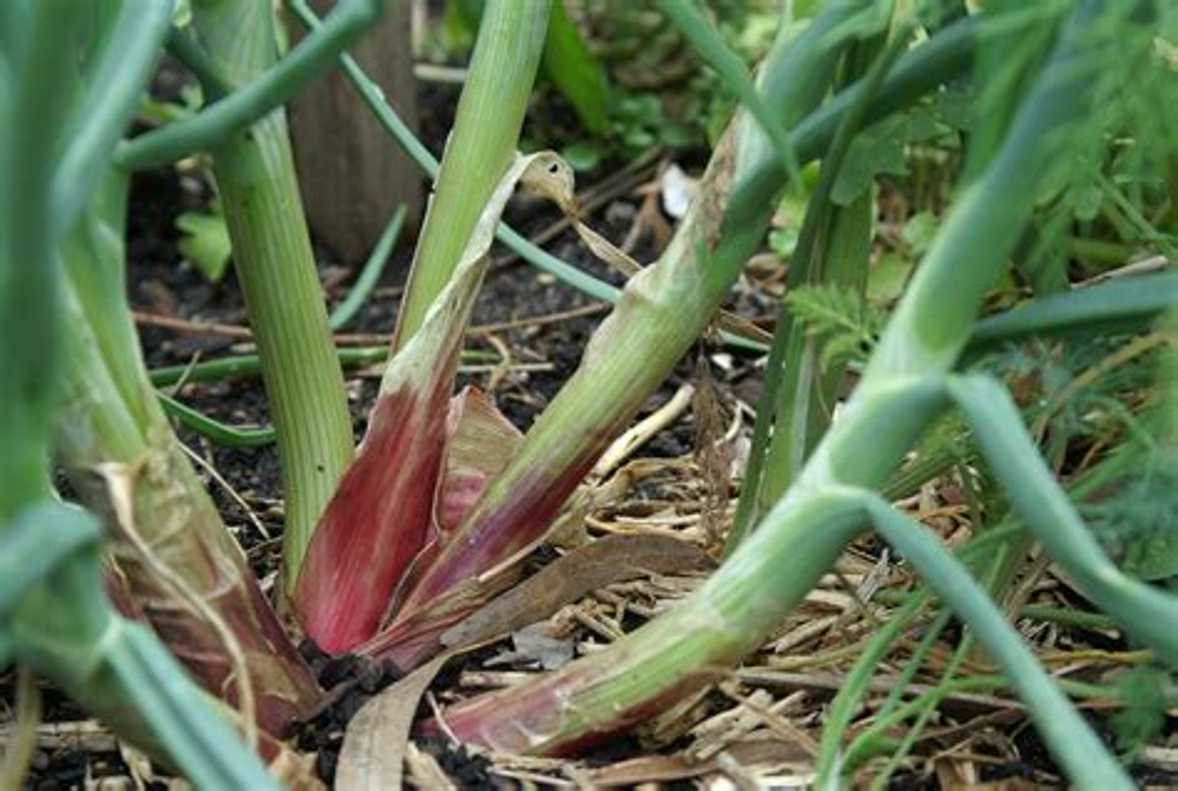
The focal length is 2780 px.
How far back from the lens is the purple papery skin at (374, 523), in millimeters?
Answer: 589 mm
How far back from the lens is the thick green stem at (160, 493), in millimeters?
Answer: 526 mm
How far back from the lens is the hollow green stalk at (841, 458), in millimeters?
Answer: 512 mm
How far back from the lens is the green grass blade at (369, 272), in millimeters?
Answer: 800 mm
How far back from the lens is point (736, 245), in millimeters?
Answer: 569 mm
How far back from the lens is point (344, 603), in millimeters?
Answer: 590 mm
